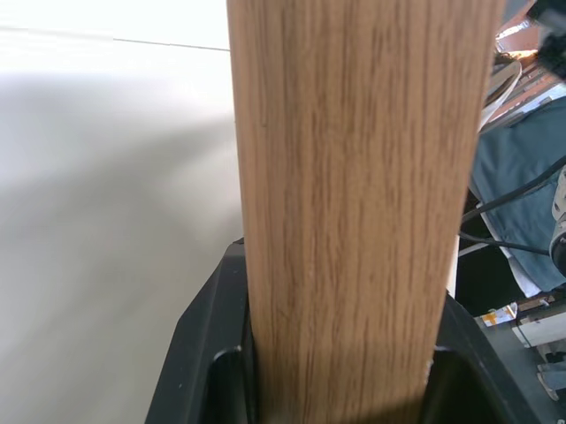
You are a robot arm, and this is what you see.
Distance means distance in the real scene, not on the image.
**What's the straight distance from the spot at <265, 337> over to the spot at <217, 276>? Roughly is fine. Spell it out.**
two centimetres

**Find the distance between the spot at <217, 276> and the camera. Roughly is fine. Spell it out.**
seven centimetres

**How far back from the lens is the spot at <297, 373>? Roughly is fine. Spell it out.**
six centimetres

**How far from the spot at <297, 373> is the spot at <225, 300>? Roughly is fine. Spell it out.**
two centimetres

